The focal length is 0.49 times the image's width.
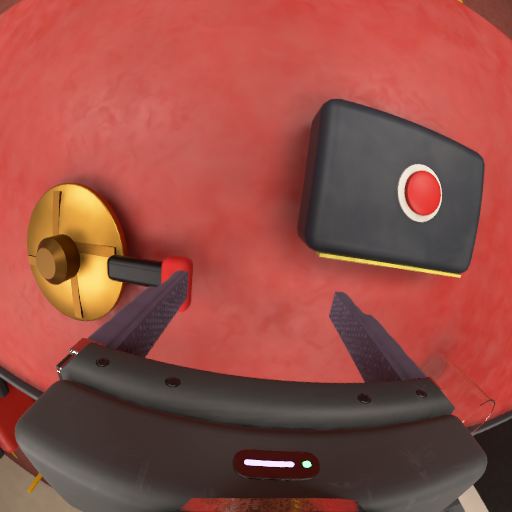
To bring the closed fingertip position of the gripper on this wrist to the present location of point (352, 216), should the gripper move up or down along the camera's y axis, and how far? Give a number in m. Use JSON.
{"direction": "up", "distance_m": 0.065}

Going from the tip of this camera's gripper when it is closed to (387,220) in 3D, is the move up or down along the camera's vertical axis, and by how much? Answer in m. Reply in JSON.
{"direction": "up", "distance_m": 0.063}

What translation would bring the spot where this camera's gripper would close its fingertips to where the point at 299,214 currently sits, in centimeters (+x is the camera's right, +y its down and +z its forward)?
(3.9, -7.4, 4.1)

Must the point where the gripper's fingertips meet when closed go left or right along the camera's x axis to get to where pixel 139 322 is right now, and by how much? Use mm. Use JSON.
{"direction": "left", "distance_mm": 61}

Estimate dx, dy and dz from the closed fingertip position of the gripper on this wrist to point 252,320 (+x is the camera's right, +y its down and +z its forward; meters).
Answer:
(-0.008, 0.044, 0.086)

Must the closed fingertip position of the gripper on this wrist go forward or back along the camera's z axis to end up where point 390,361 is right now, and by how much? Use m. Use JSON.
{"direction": "back", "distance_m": 0.101}

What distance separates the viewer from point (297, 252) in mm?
273

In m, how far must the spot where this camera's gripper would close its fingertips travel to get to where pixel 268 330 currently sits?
0.106

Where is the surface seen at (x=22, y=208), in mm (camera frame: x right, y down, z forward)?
(-360, -73, 265)

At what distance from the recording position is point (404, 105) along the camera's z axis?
230 millimetres

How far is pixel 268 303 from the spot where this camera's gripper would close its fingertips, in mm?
85

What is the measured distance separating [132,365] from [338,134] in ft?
0.667

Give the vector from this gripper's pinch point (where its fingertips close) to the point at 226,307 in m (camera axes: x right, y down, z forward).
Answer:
(-0.038, 0.027, 0.083)

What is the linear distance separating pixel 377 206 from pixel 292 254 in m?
0.110

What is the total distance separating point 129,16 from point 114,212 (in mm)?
288

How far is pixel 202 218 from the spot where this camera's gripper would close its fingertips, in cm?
11.4

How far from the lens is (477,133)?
0.753ft

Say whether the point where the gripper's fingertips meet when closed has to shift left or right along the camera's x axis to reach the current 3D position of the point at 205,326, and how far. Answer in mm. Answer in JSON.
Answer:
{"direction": "left", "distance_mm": 66}

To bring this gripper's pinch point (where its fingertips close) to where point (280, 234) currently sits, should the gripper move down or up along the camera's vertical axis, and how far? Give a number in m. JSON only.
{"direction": "up", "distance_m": 0.056}

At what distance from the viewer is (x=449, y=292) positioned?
11.08 inches
